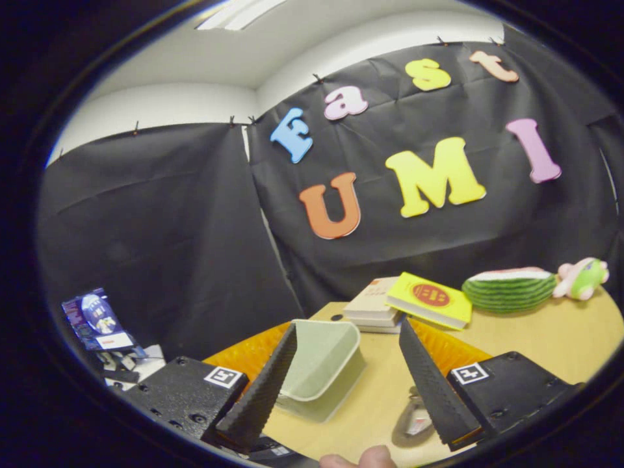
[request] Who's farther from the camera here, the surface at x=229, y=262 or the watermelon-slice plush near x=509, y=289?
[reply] surface at x=229, y=262
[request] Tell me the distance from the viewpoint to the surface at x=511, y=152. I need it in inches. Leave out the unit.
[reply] 18.3
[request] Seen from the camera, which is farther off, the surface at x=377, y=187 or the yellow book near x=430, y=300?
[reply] surface at x=377, y=187
